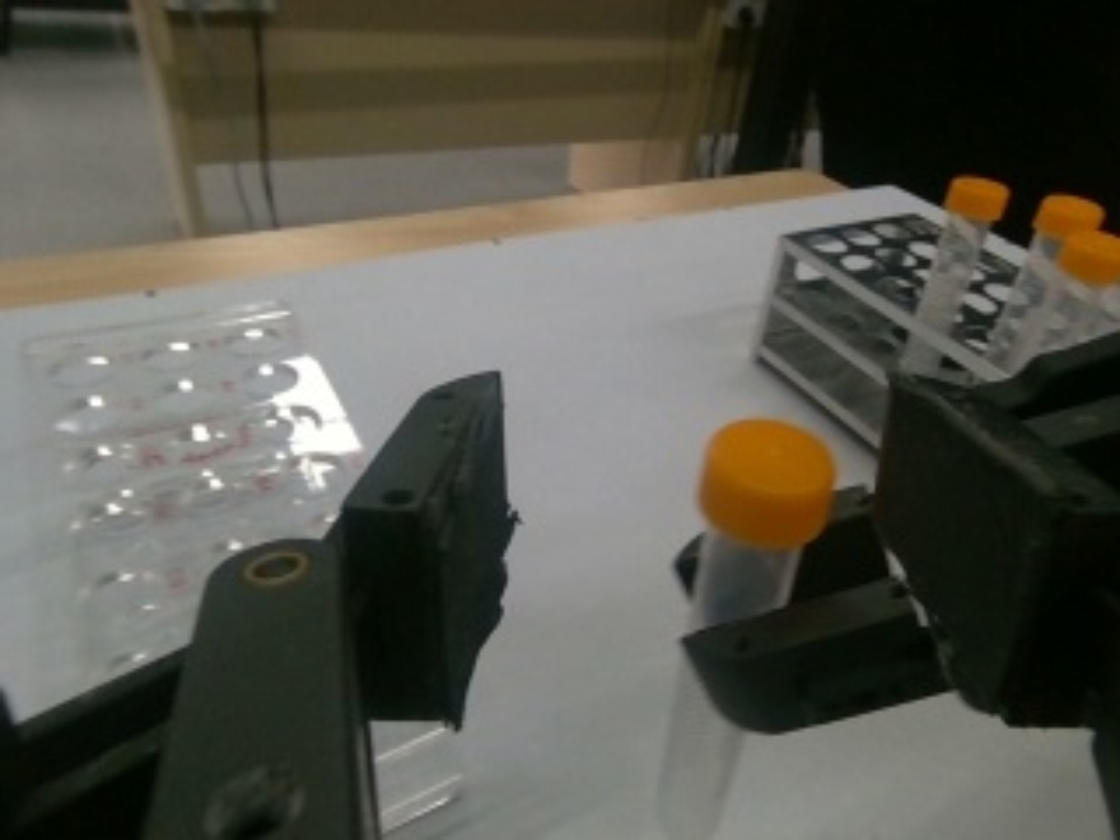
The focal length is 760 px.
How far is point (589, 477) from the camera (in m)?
0.323
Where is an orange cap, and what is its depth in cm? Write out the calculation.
Location: (768, 463)
Endpoints: (706, 471), (830, 496)
Apparent size = √((830 − 706)² + (496 − 471)²) = 126 px
Real size ≈ 1.9 cm
Depth = focal length × real size ÷ apparent size = 760 × 1.9 ÷ 126 = 11.5 cm
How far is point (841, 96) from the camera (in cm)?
150.0
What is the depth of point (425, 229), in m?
0.545
